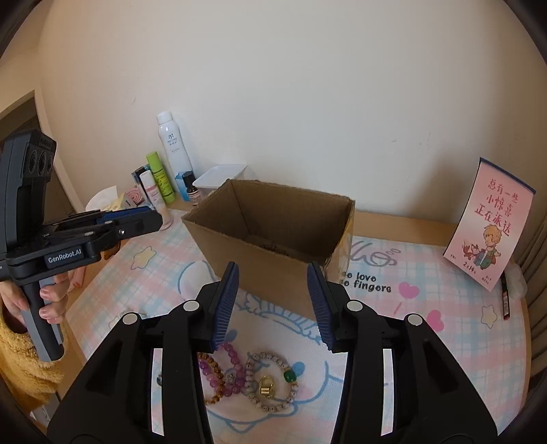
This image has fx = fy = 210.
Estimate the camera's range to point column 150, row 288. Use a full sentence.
Looking through the camera, point column 150, row 288 is about 30.0 centimeters away.
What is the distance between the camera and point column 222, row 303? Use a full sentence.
The range from the camera to point column 222, row 303 is 8.1 centimeters.
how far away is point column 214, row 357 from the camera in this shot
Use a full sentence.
The distance between the camera and point column 214, row 357 comes out to 20.0 centimeters.
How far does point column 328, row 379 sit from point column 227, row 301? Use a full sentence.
The vector from point column 227, row 301 to point column 328, row 379 has a length of 17.2 centimeters.
